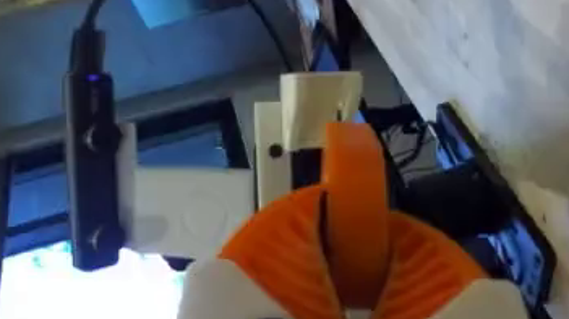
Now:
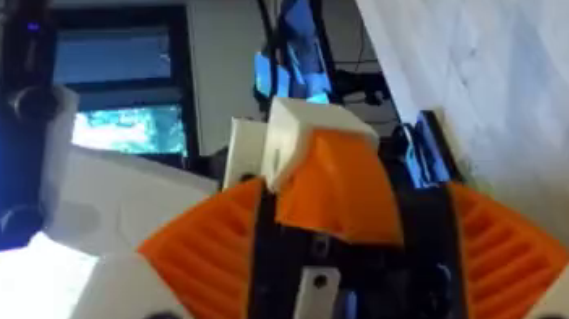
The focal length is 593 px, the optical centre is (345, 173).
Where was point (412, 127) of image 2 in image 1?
[434, 122]
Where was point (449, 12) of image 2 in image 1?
[440, 9]
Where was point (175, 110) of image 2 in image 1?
hidden
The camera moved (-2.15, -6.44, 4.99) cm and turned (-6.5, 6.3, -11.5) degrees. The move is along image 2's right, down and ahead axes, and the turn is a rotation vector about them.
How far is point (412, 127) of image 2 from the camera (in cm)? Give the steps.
Match in image 1: (434, 122)
Lens distortion: small
Without the rotation = (434, 122) rotated by (6.5, -6.3, 11.5) degrees = (384, 67)
Parallax in y = 67 − 127 = -60 px
Pixels from centre = 67 − 173 = -106 px
Depth = (focal length × move down − pixels from centre × move ahead) / parallax = (593 × (-6.44) − (-106) × 4.99) / (-60) = (-3818.92 − (-528.94)) / (-60) = -3289.98 / (-60) = 54.8 cm
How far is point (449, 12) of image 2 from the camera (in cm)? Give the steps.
Match in image 1: (440, 9)
Lens distortion: small
Without the rotation = (440, 9) rotated by (6.5, -6.3, 11.5) degrees = (415, -46)
Parallax in y = -46 − 12 = -58 px
Pixels from centre = -46 − 173 = -219 px
Depth = (focal length × move down − pixels from centre × move ahead) / parallax = (593 × (-6.44) − (-219) × 4.99) / (-58) = (-3818.92 − (-1092.81)) / (-58) = -2726.11 / (-58) = 47.0 cm
